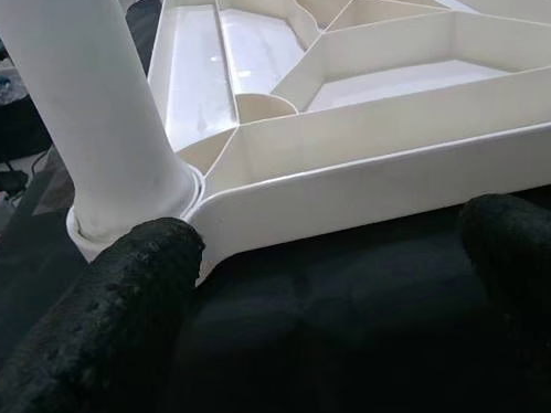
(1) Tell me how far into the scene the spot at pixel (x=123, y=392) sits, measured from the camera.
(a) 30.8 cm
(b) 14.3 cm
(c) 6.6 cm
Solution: (c) 6.6 cm
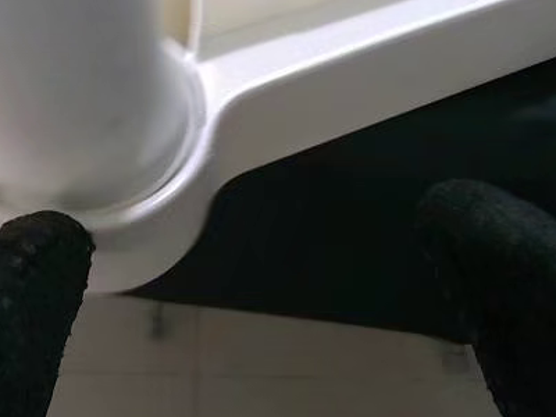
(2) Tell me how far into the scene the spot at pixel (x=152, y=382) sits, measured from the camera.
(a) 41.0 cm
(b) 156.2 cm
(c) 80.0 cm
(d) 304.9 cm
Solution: (c) 80.0 cm
